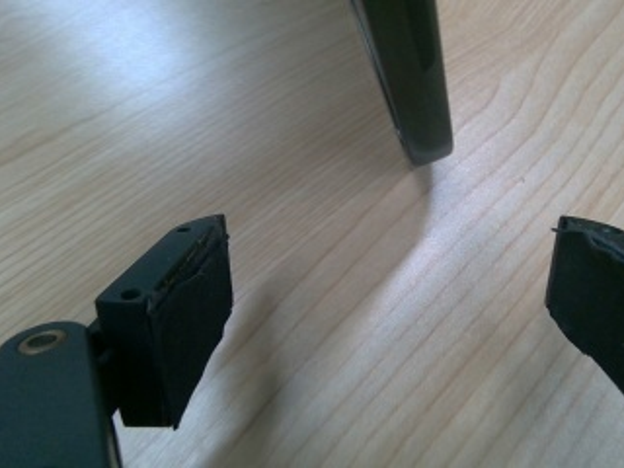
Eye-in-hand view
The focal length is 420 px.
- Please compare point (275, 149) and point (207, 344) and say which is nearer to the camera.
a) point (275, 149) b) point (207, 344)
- b) point (207, 344)
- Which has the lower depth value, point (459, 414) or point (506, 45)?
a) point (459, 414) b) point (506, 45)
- a) point (459, 414)
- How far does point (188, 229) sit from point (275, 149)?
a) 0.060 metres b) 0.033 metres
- a) 0.060 metres
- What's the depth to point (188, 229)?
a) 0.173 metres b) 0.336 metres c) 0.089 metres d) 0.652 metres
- c) 0.089 metres
